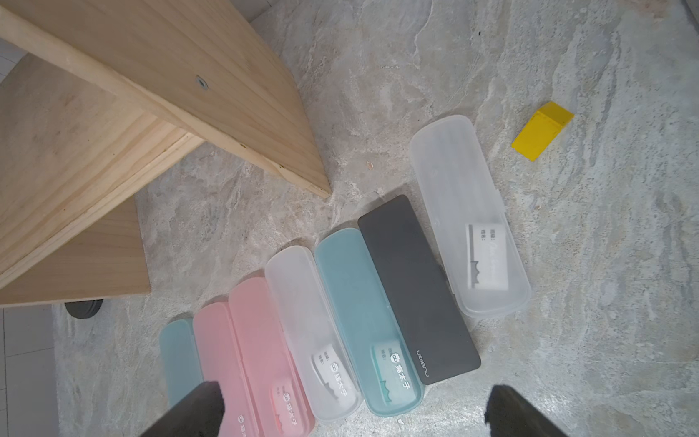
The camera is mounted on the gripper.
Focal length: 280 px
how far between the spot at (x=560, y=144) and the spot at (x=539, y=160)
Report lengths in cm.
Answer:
approx. 2.5 centimetres
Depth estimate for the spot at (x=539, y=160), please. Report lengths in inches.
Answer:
approx. 12.3 inches
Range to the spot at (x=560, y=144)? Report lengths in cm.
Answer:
approx. 30.7 centimetres
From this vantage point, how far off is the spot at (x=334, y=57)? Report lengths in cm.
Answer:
approx. 42.6 centimetres
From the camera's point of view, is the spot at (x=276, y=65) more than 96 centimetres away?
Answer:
no
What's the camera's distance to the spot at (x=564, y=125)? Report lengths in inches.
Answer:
approx. 11.4 inches
